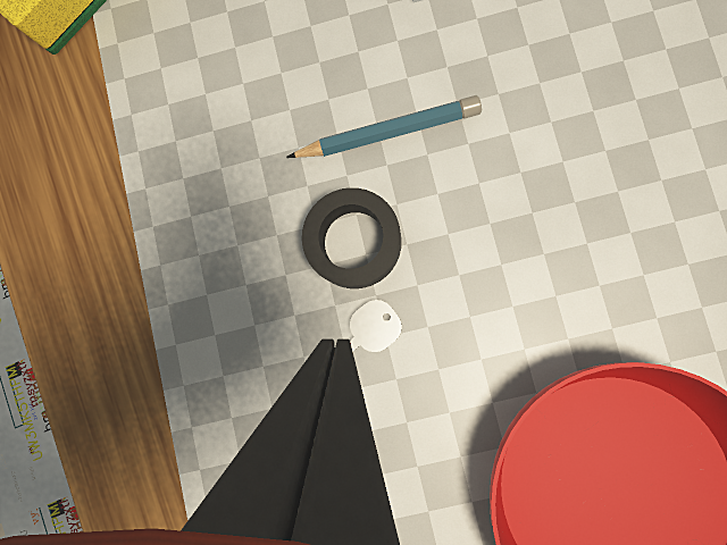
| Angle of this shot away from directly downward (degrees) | 8 |
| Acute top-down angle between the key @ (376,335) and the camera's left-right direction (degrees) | 38 |
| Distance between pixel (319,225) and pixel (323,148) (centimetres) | 4.4 |
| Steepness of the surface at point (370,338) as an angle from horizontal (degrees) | 0 |
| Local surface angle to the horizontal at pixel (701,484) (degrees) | 0 |
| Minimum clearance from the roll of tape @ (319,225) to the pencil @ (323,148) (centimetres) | 2.3 |
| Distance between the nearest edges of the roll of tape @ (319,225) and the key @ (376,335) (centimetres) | 0.8 |
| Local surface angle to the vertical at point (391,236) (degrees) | 90 |
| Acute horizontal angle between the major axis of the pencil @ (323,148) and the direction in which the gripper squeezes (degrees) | 14 |
